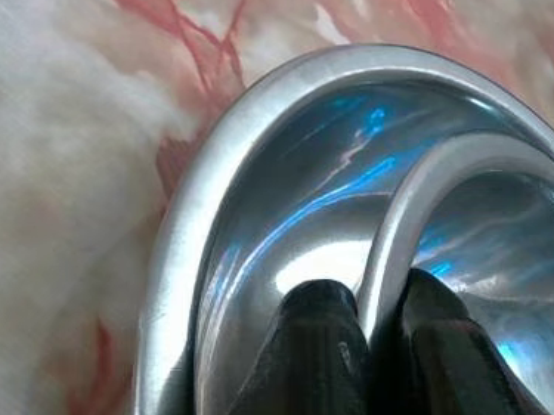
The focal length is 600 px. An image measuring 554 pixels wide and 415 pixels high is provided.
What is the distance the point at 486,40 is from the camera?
0.269 metres

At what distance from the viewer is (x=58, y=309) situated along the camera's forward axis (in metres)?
0.115

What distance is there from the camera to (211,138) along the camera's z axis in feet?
0.375

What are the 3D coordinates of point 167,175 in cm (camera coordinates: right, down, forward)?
(-2.5, -0.7, 14.1)

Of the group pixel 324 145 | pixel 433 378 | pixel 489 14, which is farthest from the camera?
pixel 489 14

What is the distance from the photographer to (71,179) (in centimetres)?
12.9

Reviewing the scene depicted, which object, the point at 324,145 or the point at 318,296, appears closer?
the point at 318,296

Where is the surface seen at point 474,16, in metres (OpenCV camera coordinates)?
(0.089, -0.085, 0.272)

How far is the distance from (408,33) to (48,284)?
171 millimetres

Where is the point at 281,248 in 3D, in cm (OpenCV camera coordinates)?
(0.1, 1.0, 13.9)

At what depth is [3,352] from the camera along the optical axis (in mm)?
107

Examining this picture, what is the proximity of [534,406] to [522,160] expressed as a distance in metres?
0.087

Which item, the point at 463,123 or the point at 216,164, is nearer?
the point at 216,164

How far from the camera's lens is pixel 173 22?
167mm

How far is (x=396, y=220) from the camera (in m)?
0.094

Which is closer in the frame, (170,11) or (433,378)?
(433,378)

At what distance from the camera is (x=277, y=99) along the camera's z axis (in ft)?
0.396

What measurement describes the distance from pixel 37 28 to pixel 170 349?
0.086m

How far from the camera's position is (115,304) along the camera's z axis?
12.0cm

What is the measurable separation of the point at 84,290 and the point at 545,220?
0.374 feet

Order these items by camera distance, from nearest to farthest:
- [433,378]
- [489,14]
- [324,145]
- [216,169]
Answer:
[433,378], [216,169], [324,145], [489,14]

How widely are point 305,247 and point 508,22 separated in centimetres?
20.7

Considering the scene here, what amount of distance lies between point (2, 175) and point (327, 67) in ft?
0.226
